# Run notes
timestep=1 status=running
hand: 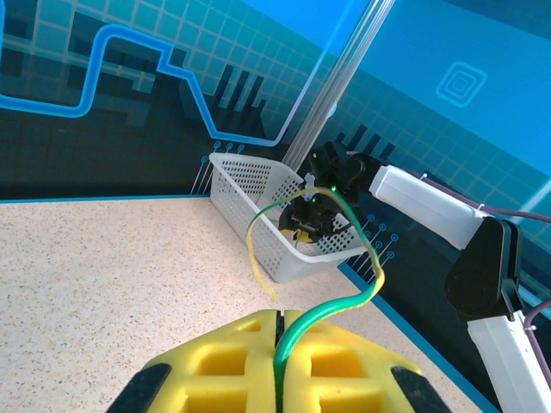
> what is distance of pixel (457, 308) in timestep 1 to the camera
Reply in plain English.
The distance between the lens and pixel (457, 308) in timestep 1 is 42.2 cm.
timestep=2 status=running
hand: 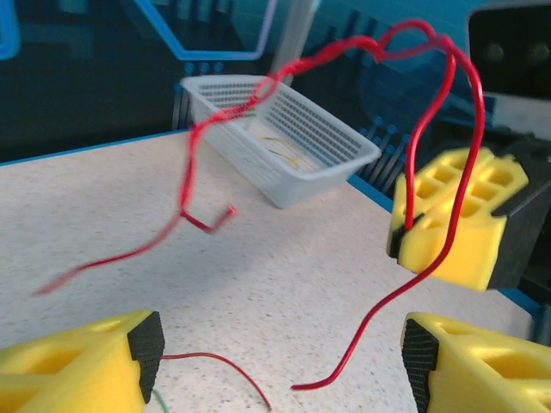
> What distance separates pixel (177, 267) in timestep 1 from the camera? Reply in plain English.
The camera sees pixel (177, 267) in timestep 1 at a depth of 55.8 cm.
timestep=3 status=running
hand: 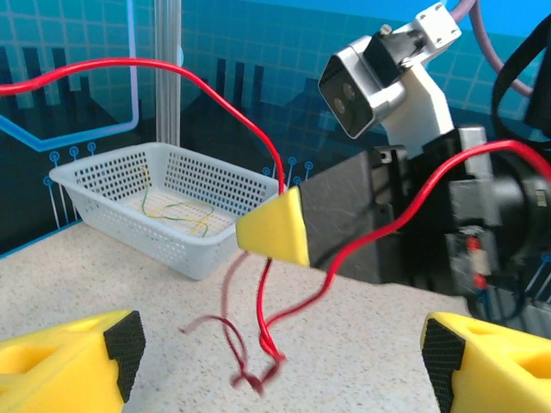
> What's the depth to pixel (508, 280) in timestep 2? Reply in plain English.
Pixel (508, 280) in timestep 2 has a depth from the camera of 14.4 cm.
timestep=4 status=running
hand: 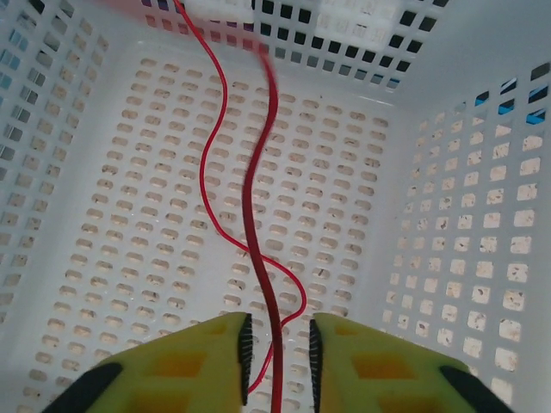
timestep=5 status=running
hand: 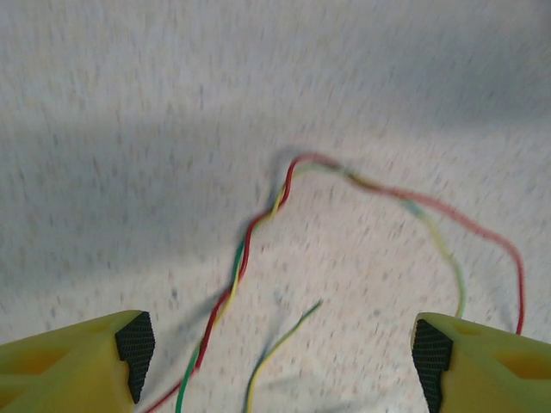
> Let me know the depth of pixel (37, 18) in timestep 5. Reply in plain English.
Pixel (37, 18) in timestep 5 has a depth from the camera of 22.2 cm.
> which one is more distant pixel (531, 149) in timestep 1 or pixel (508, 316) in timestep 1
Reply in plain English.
Of pixel (531, 149) in timestep 1 and pixel (508, 316) in timestep 1, the one with the larger depth is pixel (531, 149) in timestep 1.
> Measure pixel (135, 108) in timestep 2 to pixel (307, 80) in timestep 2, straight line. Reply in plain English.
Pixel (307, 80) in timestep 2 lies at a distance from pixel (135, 108) in timestep 2 of about 40.5 cm.
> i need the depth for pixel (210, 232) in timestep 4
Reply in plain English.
The distance from the camera to pixel (210, 232) in timestep 4 comes out to 20.6 cm.
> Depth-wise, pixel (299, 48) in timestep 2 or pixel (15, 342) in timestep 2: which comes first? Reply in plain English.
Of the two, pixel (299, 48) in timestep 2 and pixel (15, 342) in timestep 2, the one nearest the camera is pixel (15, 342) in timestep 2.
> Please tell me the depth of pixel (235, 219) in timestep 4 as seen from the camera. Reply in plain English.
The picture puts pixel (235, 219) in timestep 4 at a depth of 20.8 cm.
